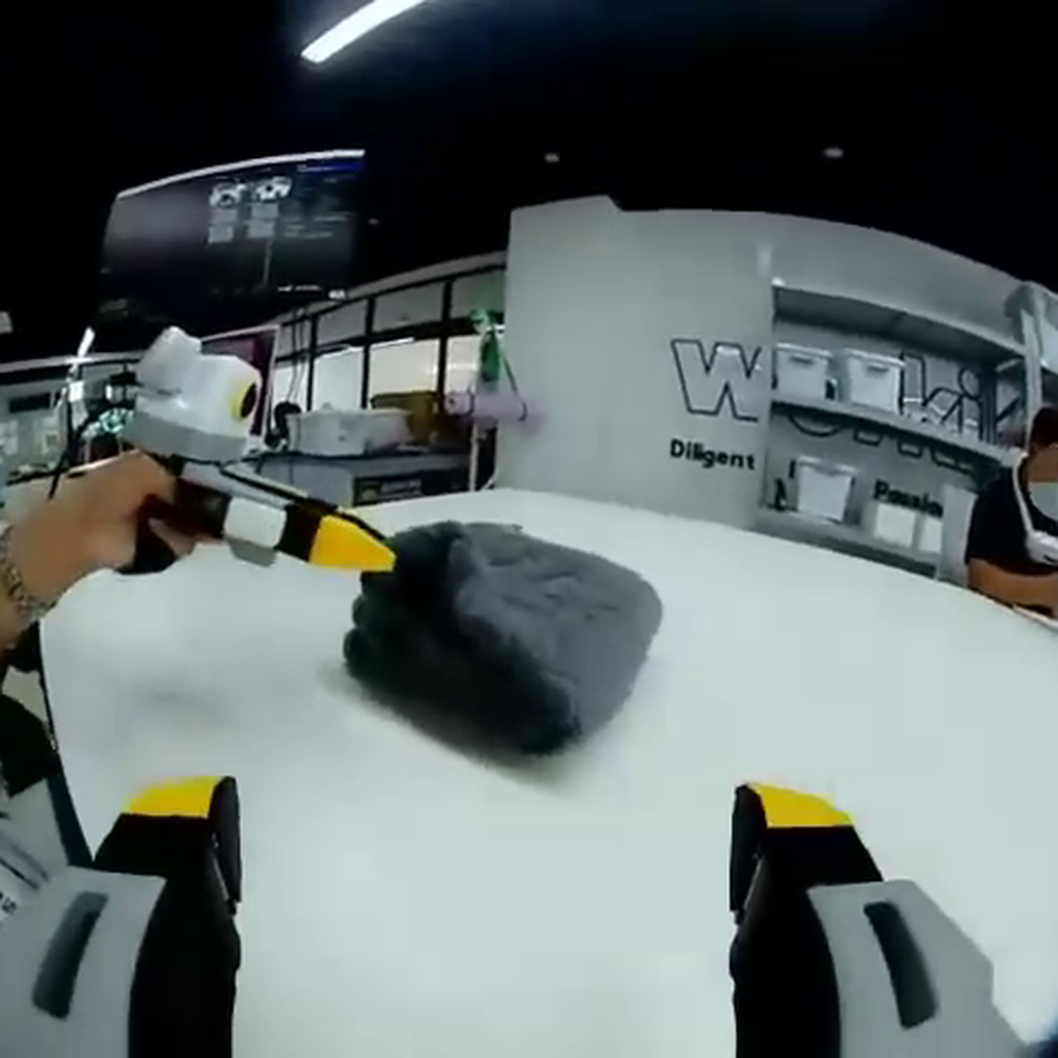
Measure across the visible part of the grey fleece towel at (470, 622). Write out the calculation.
Physical size ≈ 18.1 cm
Opposite edges: (361, 580), (631, 684)
Apparent size = sqrt((631 - 361)^2 + (684 - 580)^2) = 289 px
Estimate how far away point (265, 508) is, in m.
0.232
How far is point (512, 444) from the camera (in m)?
3.027
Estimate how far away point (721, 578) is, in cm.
60.8
